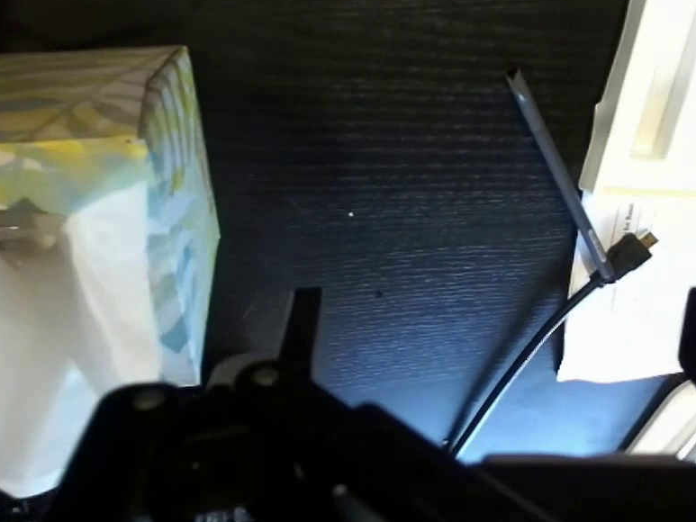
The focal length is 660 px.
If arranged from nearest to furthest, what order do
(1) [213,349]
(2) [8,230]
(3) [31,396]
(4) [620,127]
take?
1. (3) [31,396]
2. (2) [8,230]
3. (4) [620,127]
4. (1) [213,349]

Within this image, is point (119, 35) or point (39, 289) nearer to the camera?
point (39, 289)

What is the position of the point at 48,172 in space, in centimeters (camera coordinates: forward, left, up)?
(22.7, 10.0, 3.0)

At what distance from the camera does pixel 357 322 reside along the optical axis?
0.439 m

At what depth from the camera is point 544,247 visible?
0.423 meters

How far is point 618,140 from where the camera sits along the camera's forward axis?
0.372 m

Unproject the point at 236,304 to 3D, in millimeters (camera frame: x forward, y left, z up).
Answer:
(421, 70, -27)

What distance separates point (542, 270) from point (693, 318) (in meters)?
0.284

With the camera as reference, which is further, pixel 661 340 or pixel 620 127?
pixel 661 340

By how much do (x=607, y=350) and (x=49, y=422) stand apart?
381mm

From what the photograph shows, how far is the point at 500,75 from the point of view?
0.361m

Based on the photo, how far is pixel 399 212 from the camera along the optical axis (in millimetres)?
400

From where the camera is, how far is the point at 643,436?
20.45 inches

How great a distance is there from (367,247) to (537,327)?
0.141m

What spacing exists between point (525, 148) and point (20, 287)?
277mm

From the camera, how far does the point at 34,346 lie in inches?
8.67

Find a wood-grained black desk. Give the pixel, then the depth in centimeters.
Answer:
(381, 139), 37.3 centimeters

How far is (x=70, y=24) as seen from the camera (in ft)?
1.072
